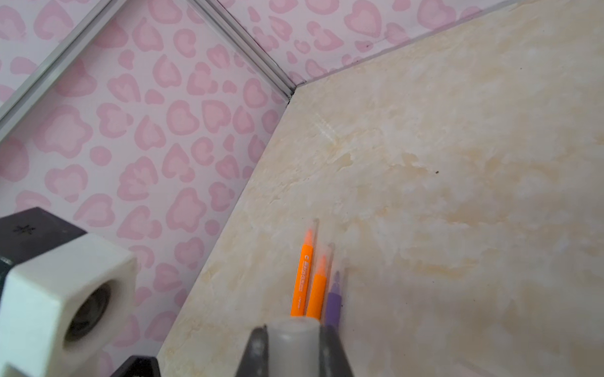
less depth (the spot at (372, 62) vs the spot at (447, 164)): the spot at (447, 164)
the spot at (232, 360) camera range: 17.6 inches
estimated 3D distance, the spot at (447, 164) to the spot at (497, 100): 3.4 inches
real distance the spot at (232, 360) to the spot at (129, 177): 15.2 inches
depth at the spot at (330, 238): 17.2 inches
